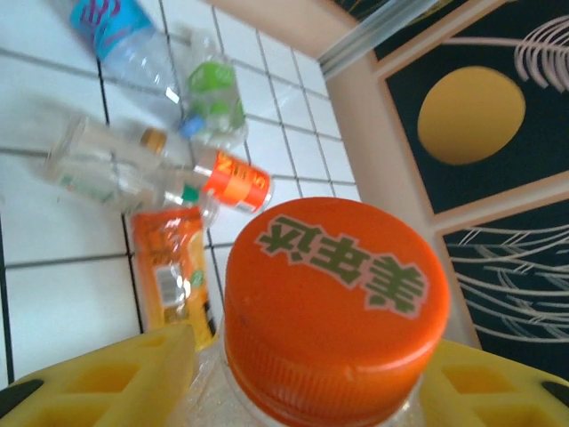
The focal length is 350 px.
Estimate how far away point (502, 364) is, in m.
0.07
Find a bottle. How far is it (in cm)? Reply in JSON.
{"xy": [339, 304], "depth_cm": 5.8}
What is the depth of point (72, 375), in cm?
6.6
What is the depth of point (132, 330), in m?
0.32
